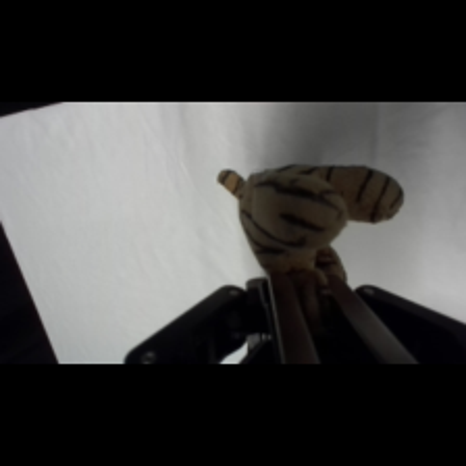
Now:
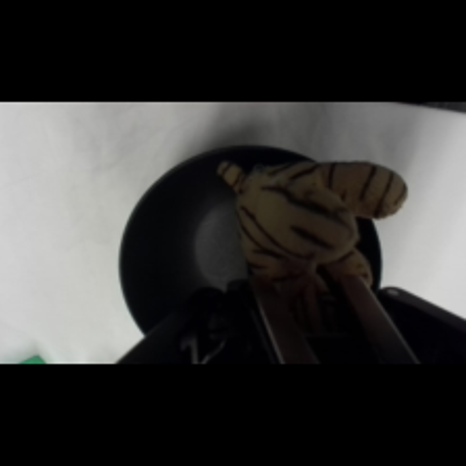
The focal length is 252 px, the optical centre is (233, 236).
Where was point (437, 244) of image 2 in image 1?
out of view
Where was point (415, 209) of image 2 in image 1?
out of view
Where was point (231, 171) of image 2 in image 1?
moved
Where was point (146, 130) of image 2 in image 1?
out of view
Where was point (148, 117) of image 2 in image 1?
out of view
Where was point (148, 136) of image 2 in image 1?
out of view
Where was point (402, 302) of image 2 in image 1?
on the gripper
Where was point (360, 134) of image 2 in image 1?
out of view
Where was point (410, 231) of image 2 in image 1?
out of view
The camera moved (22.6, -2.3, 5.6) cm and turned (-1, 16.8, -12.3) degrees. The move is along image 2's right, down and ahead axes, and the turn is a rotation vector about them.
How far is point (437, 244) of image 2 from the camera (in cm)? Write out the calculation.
Same point in image 1: out of view, so can't triangulate
Depth ≈ 21.5 cm
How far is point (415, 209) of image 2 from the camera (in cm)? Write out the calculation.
Same point in image 1: out of view, so can't triangulate
Depth ≈ 20.7 cm
